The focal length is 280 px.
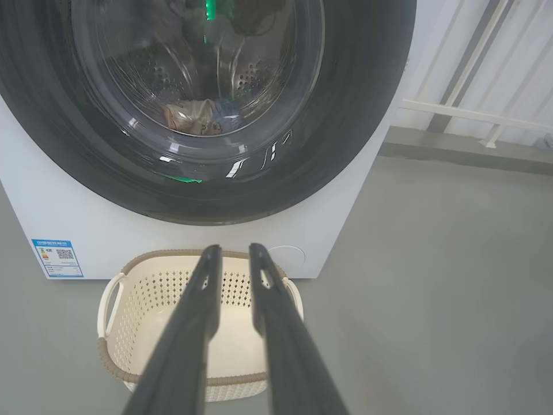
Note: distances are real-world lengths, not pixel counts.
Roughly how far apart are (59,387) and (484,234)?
1316 mm

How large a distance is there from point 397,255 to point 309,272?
0.34 meters

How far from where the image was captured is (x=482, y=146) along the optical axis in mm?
1698

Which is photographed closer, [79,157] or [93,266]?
[79,157]

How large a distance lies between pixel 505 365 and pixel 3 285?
43.19 inches

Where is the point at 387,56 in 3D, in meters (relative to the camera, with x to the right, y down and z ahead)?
(0.130, -0.176, 0.348)

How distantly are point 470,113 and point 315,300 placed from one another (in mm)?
1523

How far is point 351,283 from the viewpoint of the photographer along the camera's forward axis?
2.385 feet

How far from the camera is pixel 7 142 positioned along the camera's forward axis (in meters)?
0.35

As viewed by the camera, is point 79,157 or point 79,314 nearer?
point 79,157

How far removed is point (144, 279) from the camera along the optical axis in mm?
495

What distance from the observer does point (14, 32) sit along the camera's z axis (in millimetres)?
270

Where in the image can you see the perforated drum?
(250, 75)

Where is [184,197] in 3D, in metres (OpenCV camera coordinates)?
(-0.139, -0.014, 0.419)

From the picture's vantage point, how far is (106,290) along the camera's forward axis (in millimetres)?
386

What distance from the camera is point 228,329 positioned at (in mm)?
556

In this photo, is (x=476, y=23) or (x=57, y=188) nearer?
(x=57, y=188)

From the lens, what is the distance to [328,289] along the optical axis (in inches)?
27.30
